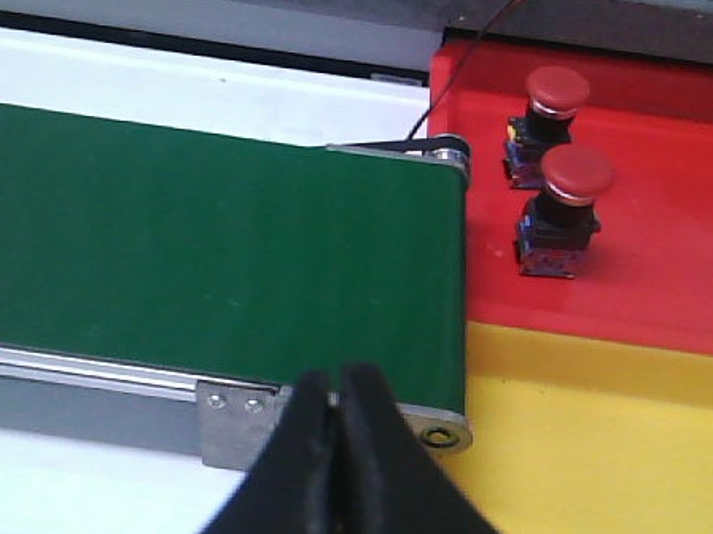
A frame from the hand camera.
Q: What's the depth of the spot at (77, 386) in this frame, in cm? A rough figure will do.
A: 34 cm.
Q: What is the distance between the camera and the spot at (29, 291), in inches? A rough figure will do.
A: 13 in.
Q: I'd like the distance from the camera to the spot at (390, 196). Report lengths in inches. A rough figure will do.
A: 16 in.
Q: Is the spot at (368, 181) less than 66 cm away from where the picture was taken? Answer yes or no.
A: Yes.
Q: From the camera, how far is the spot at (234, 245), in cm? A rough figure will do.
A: 37 cm.
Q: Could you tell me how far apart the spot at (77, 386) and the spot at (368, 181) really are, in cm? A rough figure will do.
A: 17 cm.
